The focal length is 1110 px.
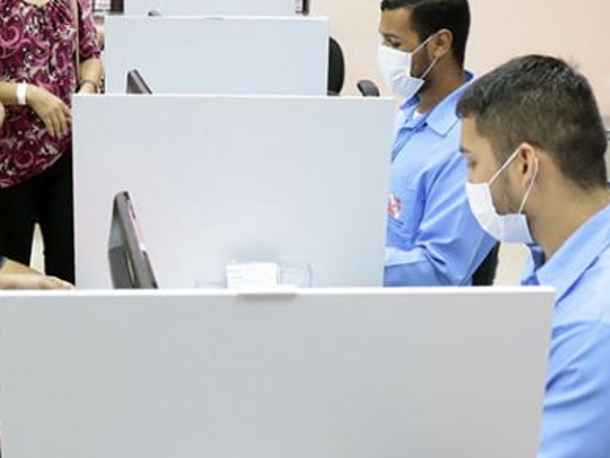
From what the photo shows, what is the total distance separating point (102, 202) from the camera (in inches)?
75.6

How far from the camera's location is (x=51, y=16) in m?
2.72

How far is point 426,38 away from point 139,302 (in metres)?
1.49

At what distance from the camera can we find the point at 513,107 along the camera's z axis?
1.56 metres

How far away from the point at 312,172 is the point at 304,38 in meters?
0.84

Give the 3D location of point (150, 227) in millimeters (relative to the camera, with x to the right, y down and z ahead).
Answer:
(-272, -3, 1928)

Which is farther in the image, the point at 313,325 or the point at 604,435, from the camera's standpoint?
the point at 604,435

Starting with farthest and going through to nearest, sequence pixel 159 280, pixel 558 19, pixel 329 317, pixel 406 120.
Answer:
pixel 558 19
pixel 406 120
pixel 159 280
pixel 329 317

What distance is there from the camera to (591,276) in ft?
4.64

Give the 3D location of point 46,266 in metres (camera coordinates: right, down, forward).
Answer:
(-0.66, 0.10, 2.79)

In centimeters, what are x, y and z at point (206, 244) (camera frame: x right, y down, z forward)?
(-17, 3, 194)

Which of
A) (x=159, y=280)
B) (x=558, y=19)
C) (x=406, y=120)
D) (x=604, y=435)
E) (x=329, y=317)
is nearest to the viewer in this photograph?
(x=329, y=317)

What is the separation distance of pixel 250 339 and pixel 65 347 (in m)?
0.18

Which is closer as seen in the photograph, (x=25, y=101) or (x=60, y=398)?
(x=60, y=398)

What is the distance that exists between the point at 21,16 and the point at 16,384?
1766 millimetres

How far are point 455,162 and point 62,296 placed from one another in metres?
1.26

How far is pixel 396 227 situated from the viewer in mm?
2268

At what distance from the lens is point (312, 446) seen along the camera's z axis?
3.70 ft

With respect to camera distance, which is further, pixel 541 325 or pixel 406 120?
pixel 406 120

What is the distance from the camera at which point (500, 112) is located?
157 centimetres

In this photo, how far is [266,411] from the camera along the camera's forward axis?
111 cm

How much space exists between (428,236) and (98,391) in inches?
46.8

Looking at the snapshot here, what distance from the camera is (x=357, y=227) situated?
6.41 feet
